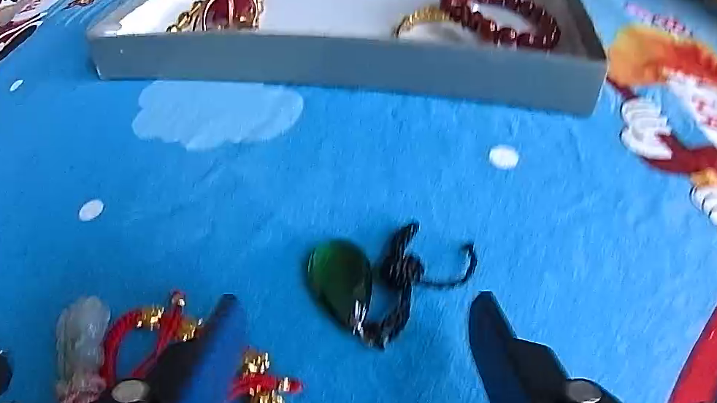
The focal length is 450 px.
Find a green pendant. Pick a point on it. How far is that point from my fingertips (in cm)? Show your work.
Where the fingertips would meet: pixel (362, 317), depth: about 12.9 cm
Green pendant: pixel (337, 266), depth: about 15.0 cm
Ahead = object depth - fingertip depth = 15.0 - 12.9 = 2.1 cm
Right of the fingertips: about -0.8 cm
Down from the fingertips: about -1.2 cm
Distance = sqrt(ahead^2 + right^2 + down^2) = sqrt(2.1^2 + (-0.8)^2 + (-1.2)^2) = 2.5 cm
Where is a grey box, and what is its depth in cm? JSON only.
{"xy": [564, 81], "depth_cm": 18.8}
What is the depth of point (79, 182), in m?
0.188
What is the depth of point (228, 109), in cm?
21.6
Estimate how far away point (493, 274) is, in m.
0.147
